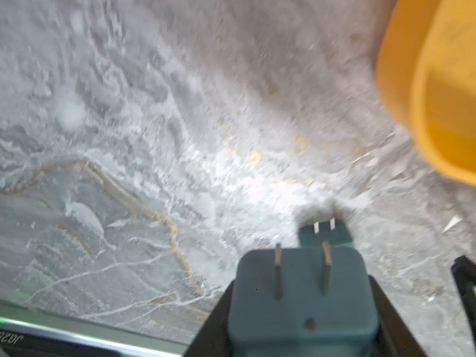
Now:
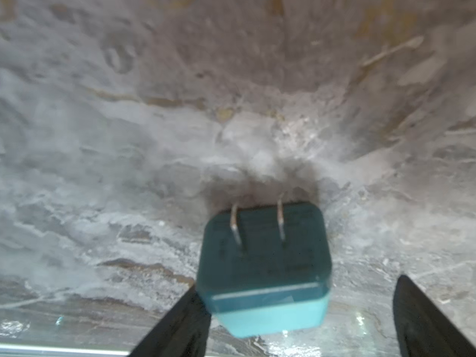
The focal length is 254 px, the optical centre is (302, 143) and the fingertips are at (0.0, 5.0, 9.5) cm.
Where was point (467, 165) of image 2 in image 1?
[403, 195]
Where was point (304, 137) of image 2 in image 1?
[335, 189]
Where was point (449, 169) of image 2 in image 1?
[395, 198]
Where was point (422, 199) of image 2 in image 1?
[389, 215]
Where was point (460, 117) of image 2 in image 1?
[391, 175]
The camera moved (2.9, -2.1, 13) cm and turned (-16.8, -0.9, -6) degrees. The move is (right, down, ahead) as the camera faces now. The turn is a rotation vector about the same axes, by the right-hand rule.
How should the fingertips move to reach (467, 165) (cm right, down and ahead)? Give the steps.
In image 1: (403, 195)
Lens distortion: small
Without the rotation = (403, 195) rotated by (16.8, 0.9, 6) degrees = (403, 130)
Disparity in x = 403 - 467 = -64 px
Pixels from centre = 403 - 302 = 101 px
Depth = (focal length * move right - pixels from centre * move ahead) / disparity = (254 * 2.9 - 101 * 13) / (-64) = (736.6 - 1313) / (-64) = -576.4 / (-64) = 9.0 cm
Right of the camera = (x - centre x) * depth / focal length = (467 - 302) * 9.0 / 254 = 5.8 cm
Down from the camera = (y - centre y) * depth / focal length = (165 - 143) * 9.0 / 254 = 0.8 cm
Offset = (right, down, depth) - fingertips = (5.8, 0.8, 9.0) - (0.0, 5.0, 9.5) = (5.8, -4.2, -0.5) cm
Is that point where the fingertips would close? no
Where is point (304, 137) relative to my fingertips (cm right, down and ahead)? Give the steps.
In image 1: (335, 189)
Lens distortion: small
Without the rotation = (335, 189) rotated by (16.8, 0.9, 6) degrees = (338, 117)
Disparity in x = 338 - 304 = 34 px
Pixels from centre = 338 - 302 = 36 px
Depth = (focal length * move right - pixels from centre * move ahead) / disparity = (254 * 2.9 - 36 * 13) / 34 = (736.6 - 468) / 34 = 268.6 / 34 = 7.9 cm
Right of the camera = (x - centre x) * depth / focal length = (304 - 302) * 7.9 / 254 = 0.1 cm
Down from the camera = (y - centre y) * depth / focal length = (137 - 143) * 7.9 / 254 = -0.2 cm
Offset = (right, down, depth) - fingertips = (0.1, -0.2, 7.9) - (0.0, 5.0, 9.5) = (0.1, -5.2, -1.6) cm
Is that point where the fingertips would close? no
